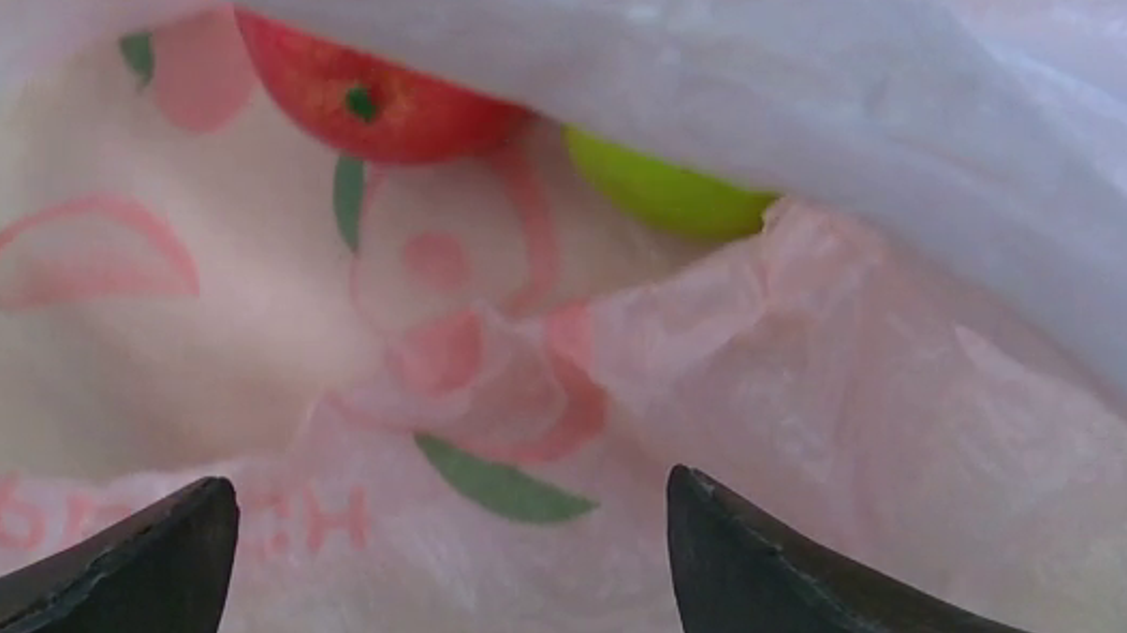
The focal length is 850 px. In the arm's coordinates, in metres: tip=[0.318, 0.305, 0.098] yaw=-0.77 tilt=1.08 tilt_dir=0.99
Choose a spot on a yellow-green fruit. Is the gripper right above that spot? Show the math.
Yellow-green fruit: at (735, 207)
Going straight down, the gripper lands at: (550, 507)
Gap right in the picture ≈ 0.049 m
Gap up in the picture ≈ 0.069 m
Picture right, in the arm's axes = (cos(yaw), sin(yaw)) = (cos(-0.77), sin(-0.77)) = (0.718, -0.696)
Picture up, in the arm's axes = (-sin(yaw), cos(yaw)) = (0.696, 0.718)
Move = gap right · picture right + gap up · picture up = 0.049 · (0.718, -0.696) + 0.069 · (0.696, 0.718) = (0.083, 0.015) m
Goal = tip + move = (0.318, 0.305) + (0.083, 0.015) = (0.401, 0.320) m
Length of the move = √(0.083² + 0.015²) = 0.084 m
Lined up (within 0.02 m)? 0.084 ≥ 0.02, so no
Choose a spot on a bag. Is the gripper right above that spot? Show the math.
Bag: at (333, 320)
Going straight down, the gripper lands at: (550, 507)
Gap right in the picture ≈ -0.059 m
Gap up in the picture ≈ 0.053 m
Picture right, in the arm's axes = (cos(yaw), sin(yaw)) = (cos(-0.77), sin(-0.77)) = (0.718, -0.696)
Picture up, in the arm's axes = (-sin(yaw), cos(yaw)) = (0.696, 0.718)
Move = gap right · picture right + gap up · picture up = -0.059 · (0.718, -0.696) + 0.053 · (0.696, 0.718) = (-0.005, 0.079) m
Goal = tip + move = (0.318, 0.305) + (-0.005, 0.079) = (0.313, 0.384) m
Length of the move = √((-0.005)² + 0.079²) = 0.079 m
Lined up (within 0.02 m)? 0.079 ≥ 0.02, so no
